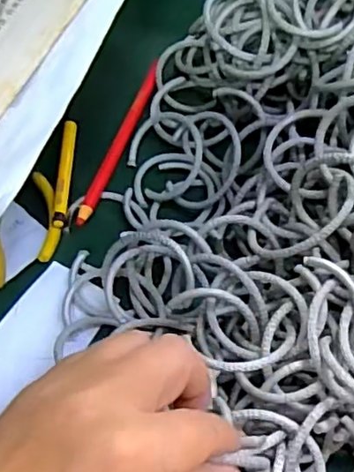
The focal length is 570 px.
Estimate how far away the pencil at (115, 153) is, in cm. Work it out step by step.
Edge pixels: (157, 61), (74, 225)
Real span across the view ≈ 13.0 cm
Apparent span = √((157 − 74)² + (225 − 61)²) = 184 px
Distance from the camera = focal length × real span / apparent span = 570 × 13.0 / 184 = 40.3 cm
